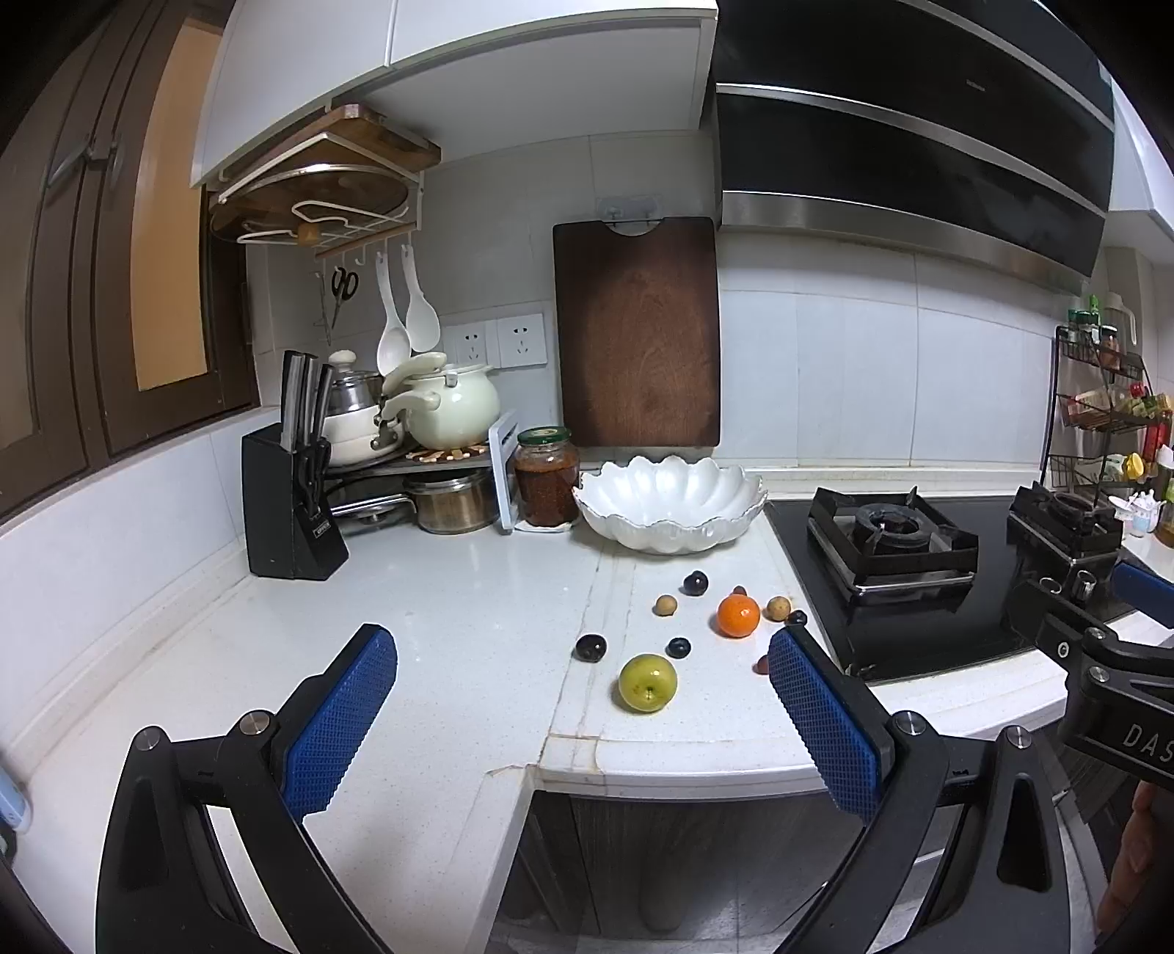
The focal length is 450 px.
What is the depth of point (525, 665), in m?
0.414
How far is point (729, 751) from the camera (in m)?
0.293
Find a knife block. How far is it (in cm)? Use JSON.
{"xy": [290, 507], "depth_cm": 53.3}
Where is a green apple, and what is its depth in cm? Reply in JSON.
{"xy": [648, 683], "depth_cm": 33.2}
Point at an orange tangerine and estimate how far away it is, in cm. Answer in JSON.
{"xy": [738, 615], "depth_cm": 41.2}
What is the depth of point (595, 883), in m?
0.415
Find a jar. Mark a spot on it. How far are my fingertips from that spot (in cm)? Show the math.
Where the fingertips would meet: pixel (581, 615), depth ≈ 13.1 cm
Jar: pixel (547, 478), depth ≈ 67.0 cm
Forward = object depth − fingertip depth = 67.0 − 13.1 = 53.9 cm
Right of the fingertips ≈ -5.0 cm
Down from the fingertips ≈ -6.5 cm
Straight-line distance = √(forward² + right² + down²) = √(53.9² + (-5.0)² + (-6.5)²) = 54.5 cm
